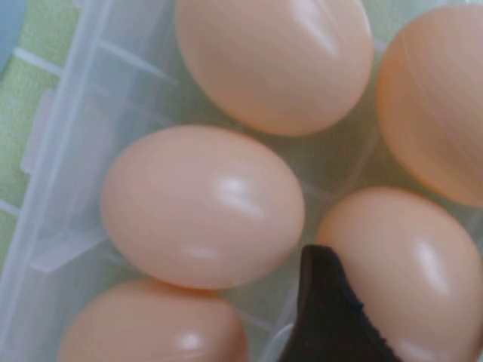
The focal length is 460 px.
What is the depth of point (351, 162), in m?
0.152
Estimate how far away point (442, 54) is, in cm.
10.5
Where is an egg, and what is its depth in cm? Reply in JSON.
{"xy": [284, 64], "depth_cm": 10.6}
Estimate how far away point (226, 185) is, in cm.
11.1
